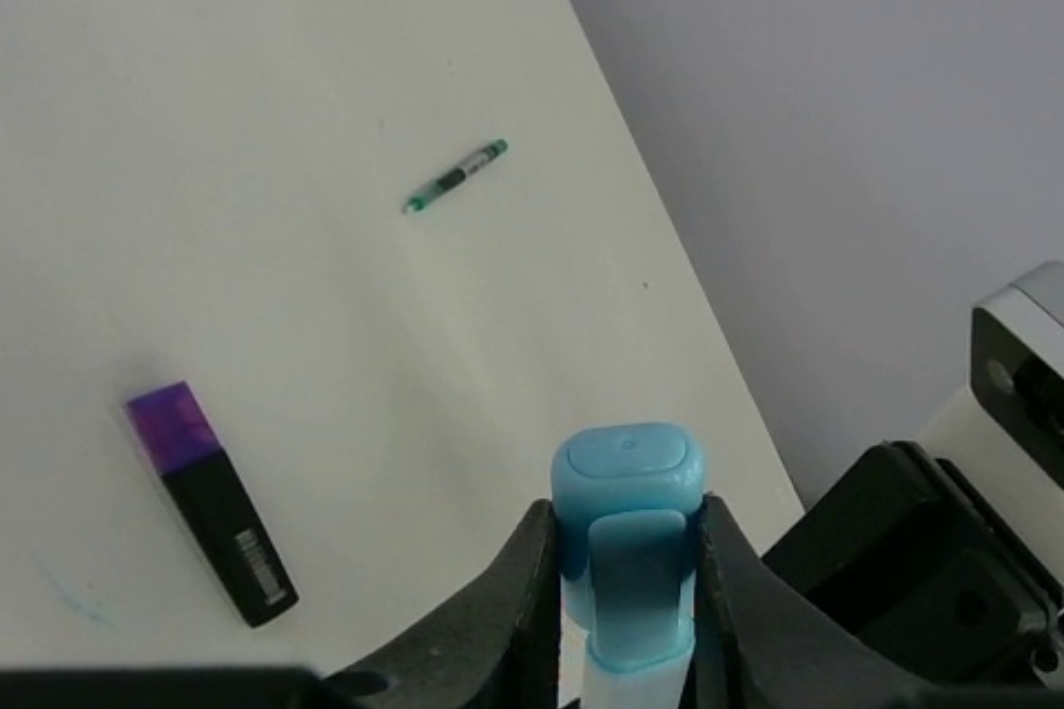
Q1. Which of the two gets the larger horizontal pixel coordinate, the black-and-purple marker at (191, 461) or the light blue marker at (630, 484)?
A1. The light blue marker.

Q2. After releasing the black-and-purple marker at (191, 461), which way in the camera image should the wrist move to get to the light blue marker at (630, 484), left or right?
A2. Right.

Q3. Towing the light blue marker at (630, 484) and the black-and-purple marker at (191, 461) away from the lens together, is the light blue marker at (630, 484) the trailing one?
A3. Yes.

